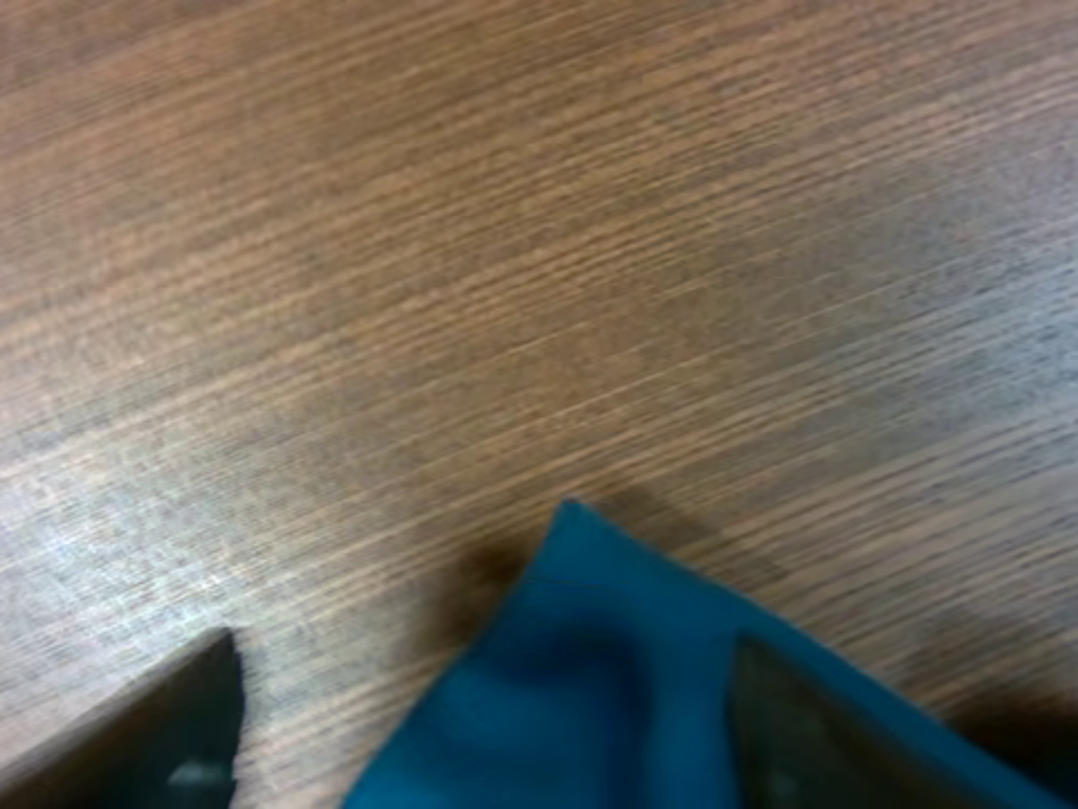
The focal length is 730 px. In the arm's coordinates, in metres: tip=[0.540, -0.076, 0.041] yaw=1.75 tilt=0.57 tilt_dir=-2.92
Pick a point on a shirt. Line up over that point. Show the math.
Shirt: pixel (582, 652)
Spot straight below the gripper: (491, 607)
Error right in the picture ~ 0.017 m
Error up in the picture ~ -0.007 m
Picture right, in the arm's axes = (cos(yaw), sin(yaw)) = (cos(1.75), sin(1.75)) = (-0.178, 0.984)
Picture up, in the arm's axes = (-sin(yaw), cos(yaw)) = (-0.984, -0.178)
Move = error right * picture right + error up * picture up = 0.017 * (-0.178, 0.984) + (-0.007) * (-0.984, -0.178) = (0.004, 0.018) m
Target = tip + move = (0.540, -0.076) + (0.004, 0.018) = (0.544, -0.058) m
Distance to move = sqrt(0.004**2 + 0.018**2) = 0.018 m
Lined up before the move (within 0.02 m)? 0.018 < 0.02, so yes
